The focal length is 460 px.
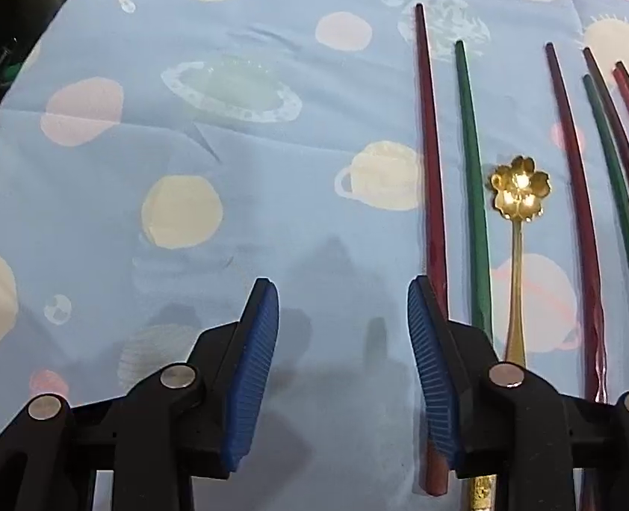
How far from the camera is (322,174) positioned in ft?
0.628

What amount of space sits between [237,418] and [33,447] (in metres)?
0.038

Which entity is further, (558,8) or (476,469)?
(558,8)

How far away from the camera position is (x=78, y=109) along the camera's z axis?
20.4 centimetres

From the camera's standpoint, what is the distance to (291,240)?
0.595 feet

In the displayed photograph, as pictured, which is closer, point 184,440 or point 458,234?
point 184,440

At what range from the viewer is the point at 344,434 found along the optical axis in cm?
15.7

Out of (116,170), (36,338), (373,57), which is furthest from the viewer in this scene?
(373,57)

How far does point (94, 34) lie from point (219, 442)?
24.3 centimetres

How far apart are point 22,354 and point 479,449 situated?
17.8cm

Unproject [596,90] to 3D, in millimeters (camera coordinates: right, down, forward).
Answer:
(154, -84, 204)

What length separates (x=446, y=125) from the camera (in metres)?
0.199

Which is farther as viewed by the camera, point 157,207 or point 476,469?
point 157,207

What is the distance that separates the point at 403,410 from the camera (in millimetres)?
160

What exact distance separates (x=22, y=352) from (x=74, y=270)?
4.4cm

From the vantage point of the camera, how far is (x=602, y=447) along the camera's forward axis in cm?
6.7

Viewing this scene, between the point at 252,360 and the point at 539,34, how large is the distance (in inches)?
9.38

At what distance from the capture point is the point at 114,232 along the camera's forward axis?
18.3cm

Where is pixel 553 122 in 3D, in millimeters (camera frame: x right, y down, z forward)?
(119, -62, 199)

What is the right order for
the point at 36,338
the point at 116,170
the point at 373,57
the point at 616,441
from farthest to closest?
the point at 373,57 → the point at 116,170 → the point at 36,338 → the point at 616,441

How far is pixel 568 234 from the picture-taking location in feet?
0.590

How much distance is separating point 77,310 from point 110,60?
135 millimetres

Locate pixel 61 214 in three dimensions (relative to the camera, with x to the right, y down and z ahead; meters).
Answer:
(-0.115, -0.014, 0.186)
